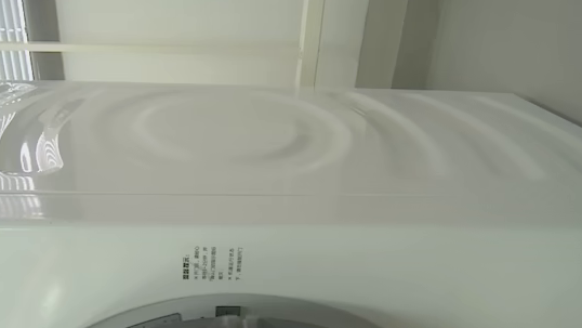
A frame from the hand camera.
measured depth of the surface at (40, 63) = 1387 millimeters
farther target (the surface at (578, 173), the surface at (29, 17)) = the surface at (29, 17)
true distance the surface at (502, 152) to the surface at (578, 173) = 77 millimeters
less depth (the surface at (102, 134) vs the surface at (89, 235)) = the surface at (89, 235)
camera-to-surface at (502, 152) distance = 616 millimeters
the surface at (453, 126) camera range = 709 millimeters
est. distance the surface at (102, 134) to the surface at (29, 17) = 971 millimeters
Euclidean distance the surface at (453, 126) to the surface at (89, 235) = 485 millimeters
